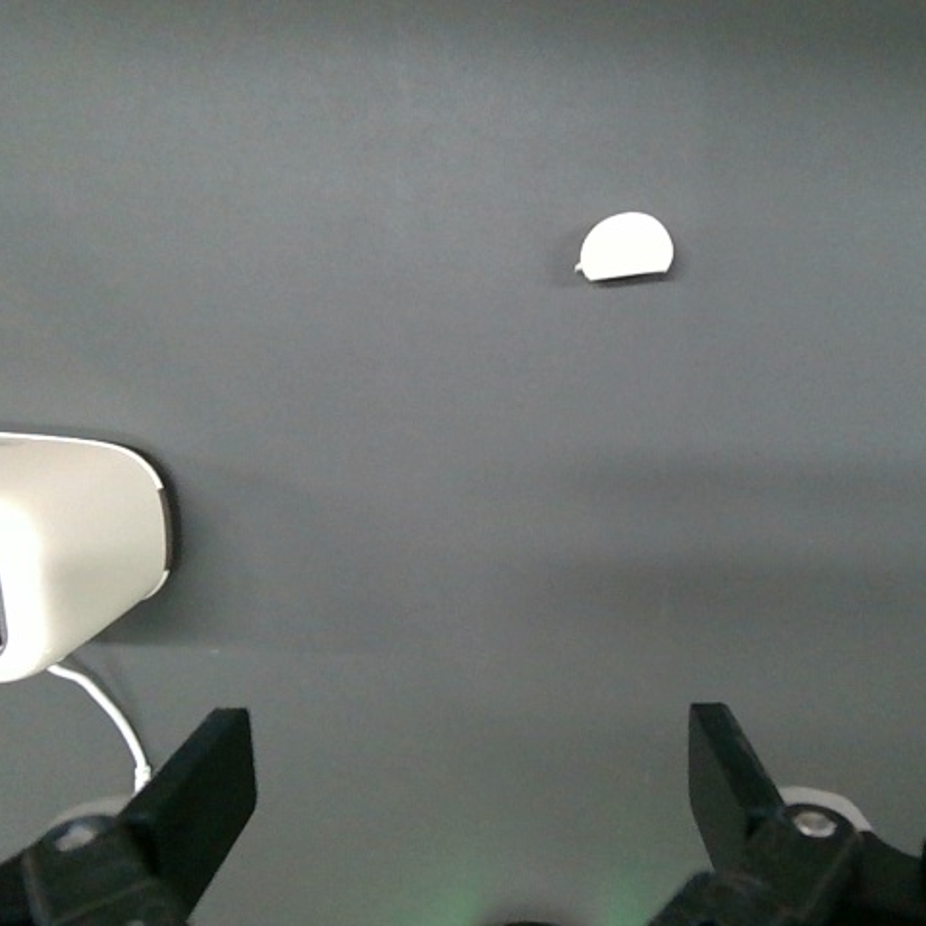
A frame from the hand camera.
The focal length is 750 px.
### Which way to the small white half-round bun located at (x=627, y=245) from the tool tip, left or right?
right

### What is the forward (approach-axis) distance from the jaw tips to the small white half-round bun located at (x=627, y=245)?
37.7 centimetres

